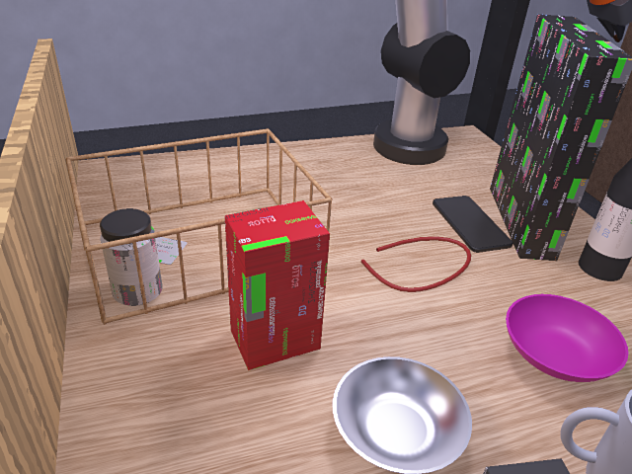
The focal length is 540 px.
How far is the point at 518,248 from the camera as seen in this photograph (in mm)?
788

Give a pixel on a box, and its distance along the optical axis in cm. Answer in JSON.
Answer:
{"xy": [276, 281], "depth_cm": 53.4}

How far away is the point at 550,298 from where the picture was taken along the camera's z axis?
0.665 meters

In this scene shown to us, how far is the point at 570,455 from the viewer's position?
0.525 meters

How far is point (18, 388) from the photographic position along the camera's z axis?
40.9 centimetres

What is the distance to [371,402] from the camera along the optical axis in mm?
559

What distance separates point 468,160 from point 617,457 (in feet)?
2.184

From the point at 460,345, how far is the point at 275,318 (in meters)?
0.230

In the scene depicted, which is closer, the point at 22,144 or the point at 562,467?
the point at 562,467

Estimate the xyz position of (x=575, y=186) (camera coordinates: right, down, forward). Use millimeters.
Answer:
(340, -67, 713)

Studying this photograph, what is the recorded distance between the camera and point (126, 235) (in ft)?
1.969

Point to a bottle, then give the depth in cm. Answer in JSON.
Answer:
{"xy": [630, 202], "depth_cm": 68.5}

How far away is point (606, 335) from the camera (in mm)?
630

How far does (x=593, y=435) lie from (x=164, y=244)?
0.573 meters

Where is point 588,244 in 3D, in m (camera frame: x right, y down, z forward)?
(0.379, 0.010, 0.756)

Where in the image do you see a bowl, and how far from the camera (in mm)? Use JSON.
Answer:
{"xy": [402, 415], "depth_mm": 549}

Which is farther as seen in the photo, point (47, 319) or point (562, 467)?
point (47, 319)

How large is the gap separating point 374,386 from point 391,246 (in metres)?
0.265

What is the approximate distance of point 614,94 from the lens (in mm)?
641
